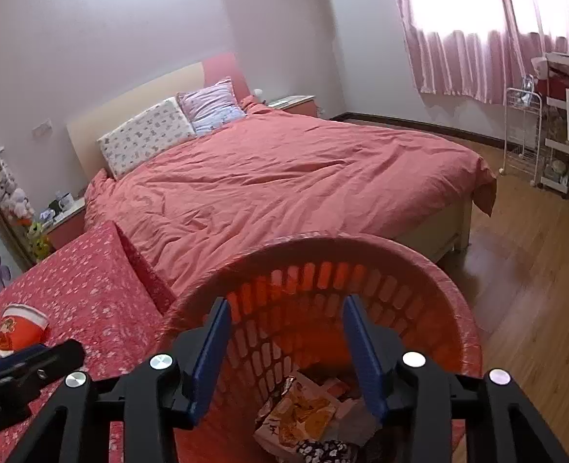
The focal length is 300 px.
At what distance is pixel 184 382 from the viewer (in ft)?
0.24

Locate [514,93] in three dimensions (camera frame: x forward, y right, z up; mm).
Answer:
(1264, 1375, 824)

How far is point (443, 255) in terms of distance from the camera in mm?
1072

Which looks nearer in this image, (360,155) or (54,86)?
(360,155)

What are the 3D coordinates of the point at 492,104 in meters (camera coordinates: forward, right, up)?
(1.535, 1.400, 0.855)

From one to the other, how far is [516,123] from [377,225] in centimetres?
170.4

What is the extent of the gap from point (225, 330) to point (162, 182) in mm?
1517

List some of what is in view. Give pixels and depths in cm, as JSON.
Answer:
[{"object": "bed", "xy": [289, 175], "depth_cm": 106.6}]

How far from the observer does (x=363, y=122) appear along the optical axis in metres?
2.79

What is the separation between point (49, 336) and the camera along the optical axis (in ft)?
0.86

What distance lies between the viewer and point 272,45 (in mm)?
2305

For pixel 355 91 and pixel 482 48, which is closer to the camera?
pixel 482 48

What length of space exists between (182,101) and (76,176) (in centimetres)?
100.4

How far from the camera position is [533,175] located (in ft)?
4.42

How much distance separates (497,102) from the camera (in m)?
1.50

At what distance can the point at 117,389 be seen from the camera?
0.223 ft

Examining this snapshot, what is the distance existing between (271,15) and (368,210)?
239.0 centimetres

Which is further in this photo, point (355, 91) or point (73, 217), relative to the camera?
point (355, 91)
